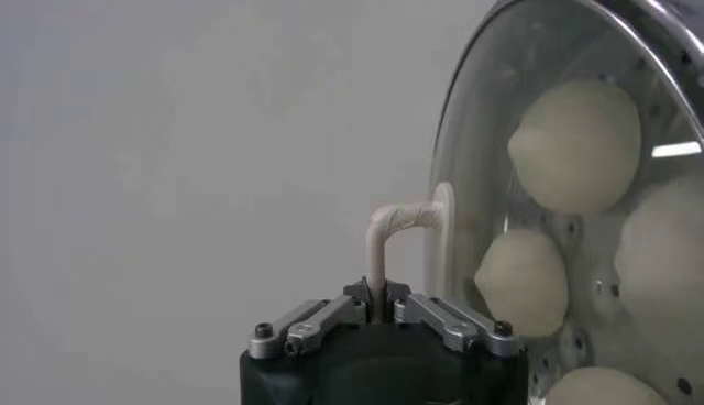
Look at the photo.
From where this photo was taken, how far away is the spot at (85, 47) (inches)? -> 19.5 inches
How far is the spot at (509, 278) from the baozi near (574, 143) (inches)? -> 3.7 inches
what's the gap in depth from the baozi near (574, 143) to the spot at (107, 198)
Answer in inches. -> 11.9 inches
Who's closer to the camera, the spot at (466, 39) or the spot at (509, 278)? -> the spot at (509, 278)
